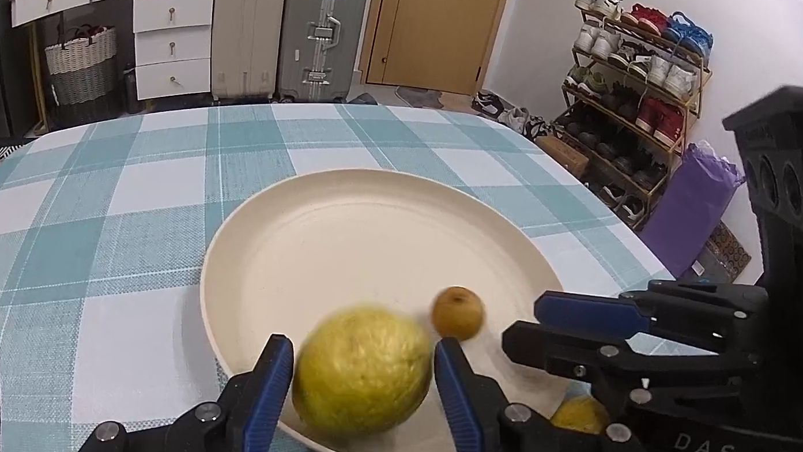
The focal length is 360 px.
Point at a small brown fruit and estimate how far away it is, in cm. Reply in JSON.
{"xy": [457, 313], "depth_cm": 17.4}
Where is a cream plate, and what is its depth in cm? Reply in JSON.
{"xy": [374, 214], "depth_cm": 27.6}
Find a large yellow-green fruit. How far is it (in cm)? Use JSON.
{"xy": [362, 369], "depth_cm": 10.2}
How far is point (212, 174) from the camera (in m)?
0.302
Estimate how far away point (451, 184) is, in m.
0.365
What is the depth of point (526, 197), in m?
0.380
